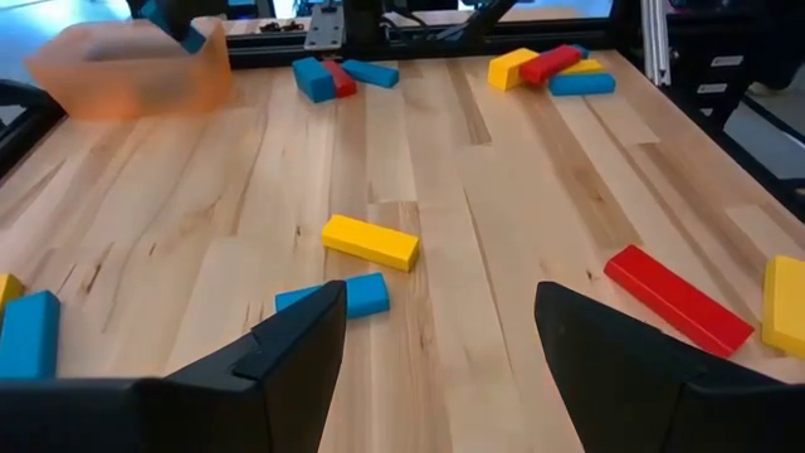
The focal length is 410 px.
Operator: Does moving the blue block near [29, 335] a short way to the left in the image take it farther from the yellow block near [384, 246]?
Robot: yes
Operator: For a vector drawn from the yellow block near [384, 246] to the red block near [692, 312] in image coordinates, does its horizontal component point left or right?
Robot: right
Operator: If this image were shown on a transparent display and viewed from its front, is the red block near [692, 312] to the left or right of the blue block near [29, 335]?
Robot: right
